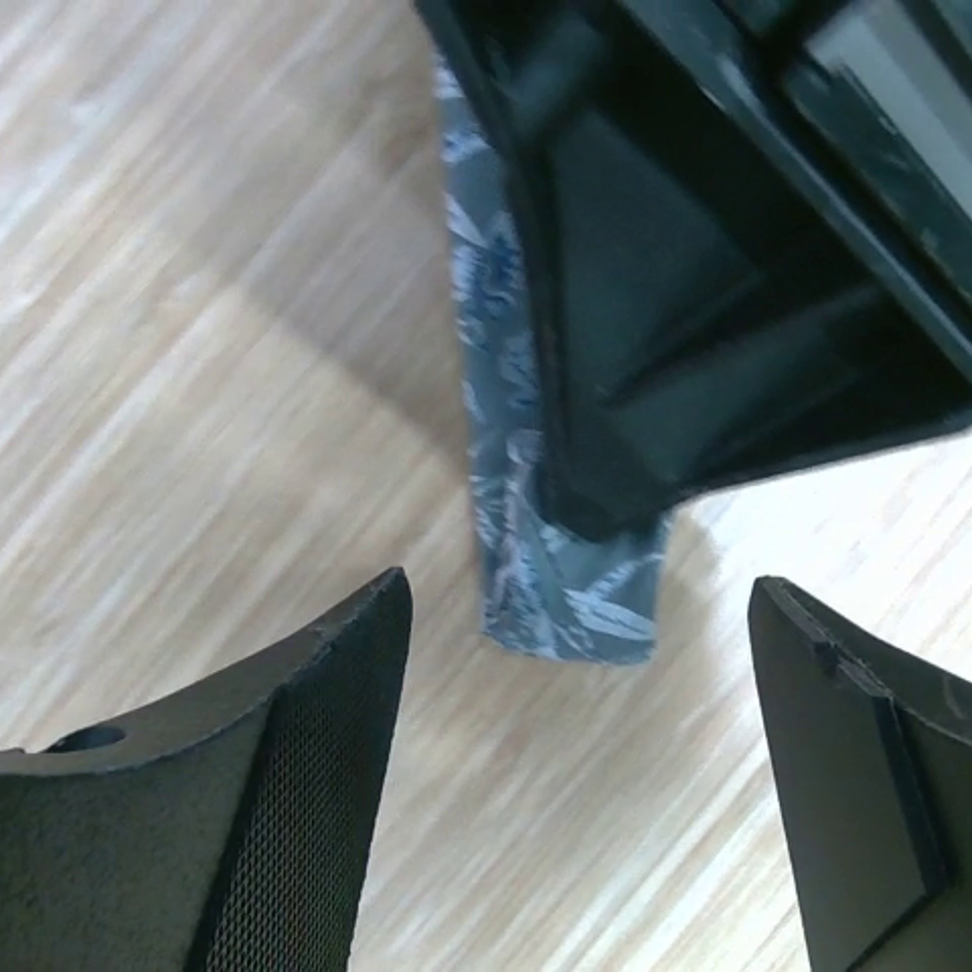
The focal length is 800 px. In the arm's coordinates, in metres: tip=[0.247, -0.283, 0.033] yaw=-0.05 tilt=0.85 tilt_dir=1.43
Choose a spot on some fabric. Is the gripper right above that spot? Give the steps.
Fabric: at (568, 598)
Spot straight below the gripper: (581, 581)
Error right in the image ~ -0.003 m
Error up in the image ~ -0.003 m
Image right, in the arm's axes = (cos(yaw), sin(yaw)) = (cos(-0.05), sin(-0.05)) = (0.999, -0.050)
Image up, in the arm's axes = (-sin(yaw), cos(yaw)) = (0.050, 0.999)
Move = error right * image right + error up * image up = -0.003 * (0.999, -0.050) + (-0.003) * (0.050, 0.999) = (-0.003, -0.003) m
Goal = tip + move = (0.247, -0.283) + (-0.003, -0.003) = (0.244, -0.286) m
Length of the move = sqrt((-0.003)**2 + (-0.003)**2) = 0.004 m
Lined up (within 0.02 m)? 0.004 < 0.02, so yes
